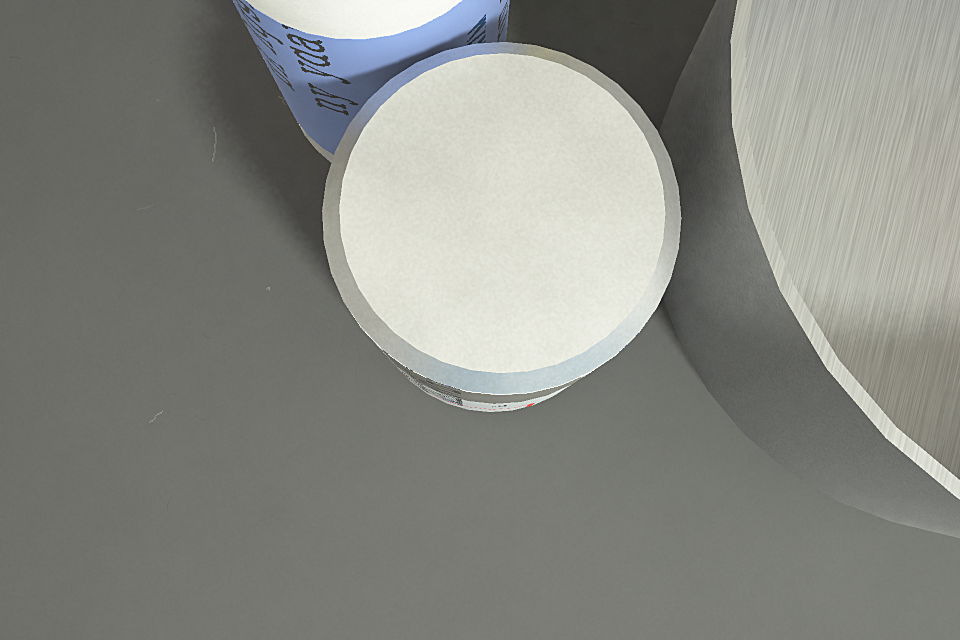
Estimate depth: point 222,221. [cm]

32.7cm

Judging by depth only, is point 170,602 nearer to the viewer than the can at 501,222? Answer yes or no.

No

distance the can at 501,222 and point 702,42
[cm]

8.6cm

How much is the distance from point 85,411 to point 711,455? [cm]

18.8cm

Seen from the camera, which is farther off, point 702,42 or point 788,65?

Point 788,65

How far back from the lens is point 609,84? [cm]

22.1cm

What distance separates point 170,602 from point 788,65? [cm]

24.7cm

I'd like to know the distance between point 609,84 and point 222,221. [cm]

15.0cm

